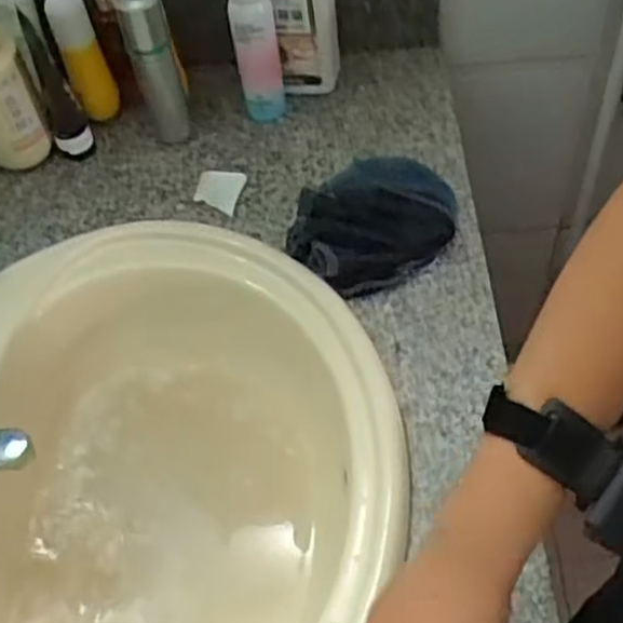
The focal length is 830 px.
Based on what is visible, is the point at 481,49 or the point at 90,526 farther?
the point at 481,49

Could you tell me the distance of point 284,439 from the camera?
76.4 centimetres

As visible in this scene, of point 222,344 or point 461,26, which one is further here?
point 461,26

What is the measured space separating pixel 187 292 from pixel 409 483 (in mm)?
289

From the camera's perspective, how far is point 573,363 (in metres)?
0.45

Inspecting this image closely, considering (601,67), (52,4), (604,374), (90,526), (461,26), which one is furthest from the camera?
(601,67)

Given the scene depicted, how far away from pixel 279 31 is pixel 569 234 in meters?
0.52

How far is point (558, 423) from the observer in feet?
1.44

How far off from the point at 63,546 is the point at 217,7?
54.6cm

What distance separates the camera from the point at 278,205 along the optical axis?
2.679 ft

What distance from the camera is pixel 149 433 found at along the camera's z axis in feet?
2.52

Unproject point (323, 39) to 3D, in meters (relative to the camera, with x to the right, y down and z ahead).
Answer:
(0.012, -0.280, 0.857)

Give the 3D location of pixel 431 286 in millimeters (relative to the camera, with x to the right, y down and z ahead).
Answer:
(108, -22, 751)

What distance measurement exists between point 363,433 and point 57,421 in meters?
0.29

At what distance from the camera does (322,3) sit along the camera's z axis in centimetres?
83.4

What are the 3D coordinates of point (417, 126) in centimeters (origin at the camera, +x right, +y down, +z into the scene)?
(11.0, -19.2, 86.4)

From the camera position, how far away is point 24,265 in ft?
2.57

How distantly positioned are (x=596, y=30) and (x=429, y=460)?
632 millimetres

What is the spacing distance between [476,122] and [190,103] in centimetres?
41.7

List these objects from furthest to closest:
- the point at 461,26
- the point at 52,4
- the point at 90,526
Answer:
the point at 461,26, the point at 52,4, the point at 90,526

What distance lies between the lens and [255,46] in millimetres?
826

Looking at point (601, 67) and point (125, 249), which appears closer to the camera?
point (125, 249)

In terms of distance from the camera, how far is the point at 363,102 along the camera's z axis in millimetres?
889
